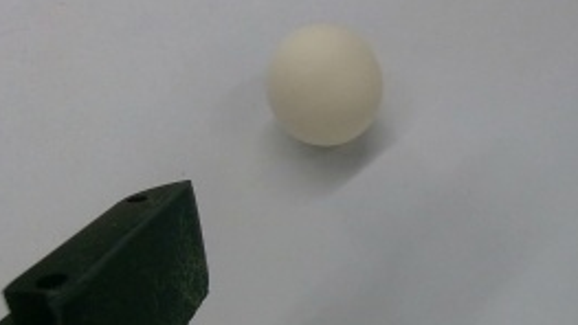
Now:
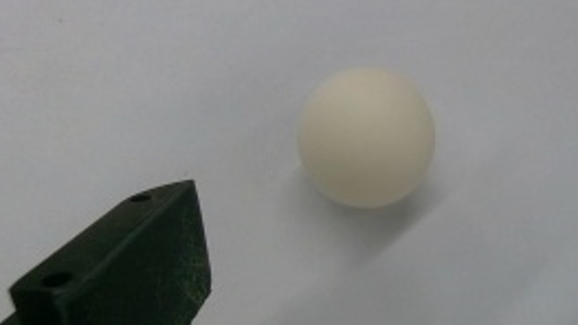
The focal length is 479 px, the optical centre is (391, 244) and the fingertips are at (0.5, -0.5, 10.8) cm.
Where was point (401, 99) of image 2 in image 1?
[350, 47]
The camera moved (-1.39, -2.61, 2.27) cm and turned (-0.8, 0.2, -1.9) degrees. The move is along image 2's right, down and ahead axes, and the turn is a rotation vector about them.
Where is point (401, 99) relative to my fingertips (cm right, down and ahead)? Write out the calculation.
In image 1: (350, 47)
Lens distortion: small
Corrected for the turn = (350, 47) rotated by (0.8, -0.2, 1.9) degrees = (355, 38)
Parallax in y = 38 − 99 = -61 px
Pixels from centre = 38 − 244 = -206 px
Depth = (focal length × move down − pixels from centre × move ahead) / parallax = (479 × (-2.61) − (-206) × 2.27) / (-61) = (-1250.19 − (-467.62)) / (-61) = -782.57 / (-61) = 12.8 cm
Right of the camera = (x − centre x) × depth / focal length = (401 − 391) × 12.8 / 479 = 0.3 cm
Down from the camera = (y − centre y) × depth / focal length = (99 − 244) × 12.8 / 479 = -3.9 cm
From the fingertips = (right, down, depth) − fingertips = (0.3, -3.9, 12.8) − (0.5, -0.5, 10.8) = (-0.2, -3.4, 2.0) cm
Between the fingers? no
